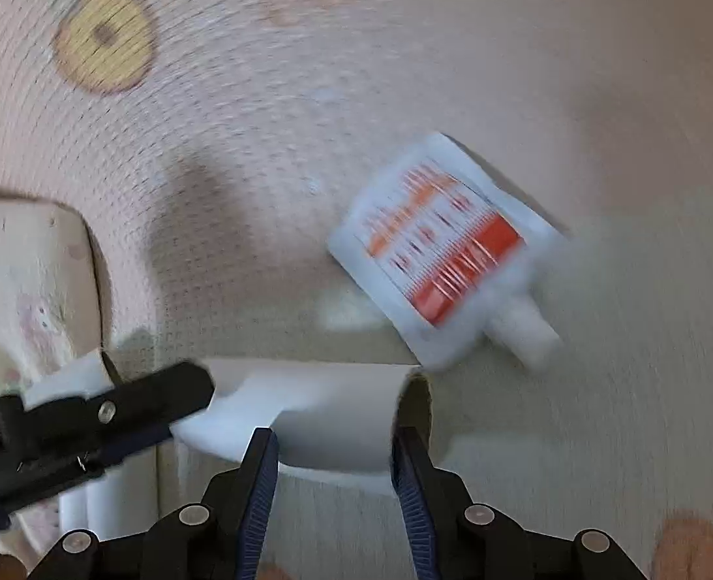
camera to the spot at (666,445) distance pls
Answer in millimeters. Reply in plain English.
It's about 79 mm away.

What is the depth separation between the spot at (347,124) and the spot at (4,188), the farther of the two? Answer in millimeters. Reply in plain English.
49 mm more distance.

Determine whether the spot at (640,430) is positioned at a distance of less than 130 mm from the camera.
Yes.

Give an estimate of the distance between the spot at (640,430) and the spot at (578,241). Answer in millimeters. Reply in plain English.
It comes to 56 mm.

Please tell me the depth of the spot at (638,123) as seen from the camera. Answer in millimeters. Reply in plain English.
101 mm from the camera.

